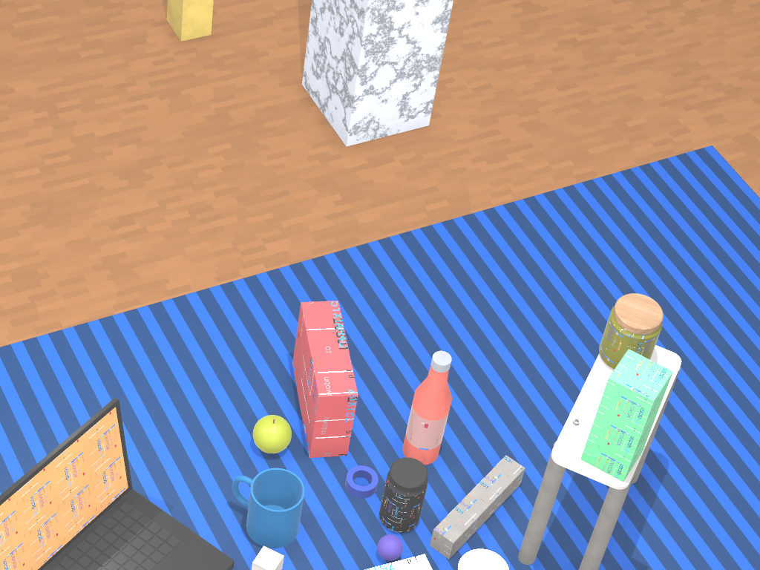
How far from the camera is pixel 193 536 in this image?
8.577 ft

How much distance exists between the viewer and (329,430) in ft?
8.915

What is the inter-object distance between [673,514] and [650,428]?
387mm

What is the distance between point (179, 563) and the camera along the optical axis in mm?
2577

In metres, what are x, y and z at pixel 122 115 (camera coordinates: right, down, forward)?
(-0.649, -0.428, 4.315)

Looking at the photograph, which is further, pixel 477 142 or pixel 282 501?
pixel 477 142

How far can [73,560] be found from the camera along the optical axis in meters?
2.557

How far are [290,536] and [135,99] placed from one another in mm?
1997

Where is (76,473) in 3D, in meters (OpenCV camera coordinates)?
(-0.447, 0.277, 2.515)

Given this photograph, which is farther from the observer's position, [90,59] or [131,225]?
[90,59]

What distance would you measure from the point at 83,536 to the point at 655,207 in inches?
51.74

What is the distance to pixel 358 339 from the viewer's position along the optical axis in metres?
2.953

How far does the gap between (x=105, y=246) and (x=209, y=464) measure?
1370 millimetres

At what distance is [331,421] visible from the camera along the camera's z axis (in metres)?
2.702

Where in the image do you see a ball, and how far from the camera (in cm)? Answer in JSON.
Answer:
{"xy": [390, 547], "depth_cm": 261.7}

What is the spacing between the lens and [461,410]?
287.2 centimetres

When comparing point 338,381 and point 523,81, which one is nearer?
point 338,381

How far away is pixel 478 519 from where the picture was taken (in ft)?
8.772
